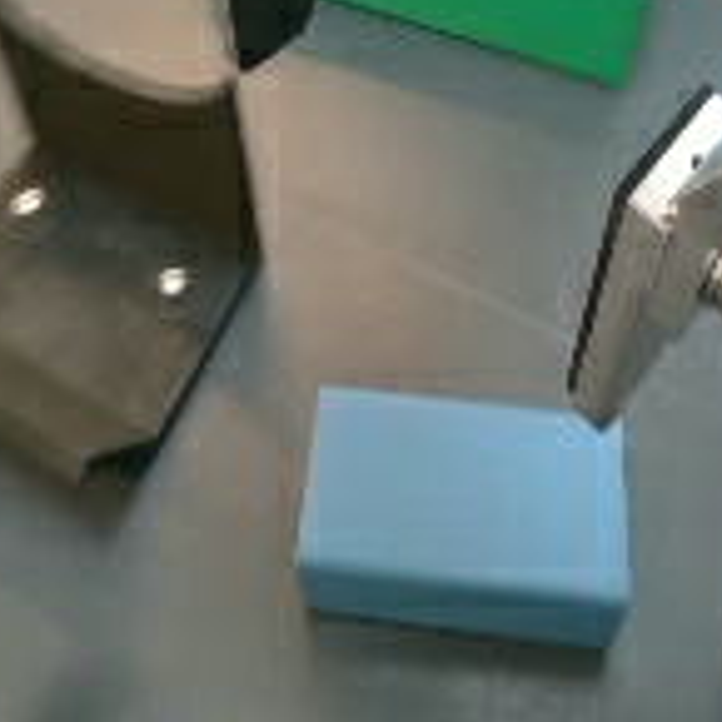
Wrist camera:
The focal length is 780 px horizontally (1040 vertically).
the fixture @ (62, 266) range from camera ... 32.0 centimetres
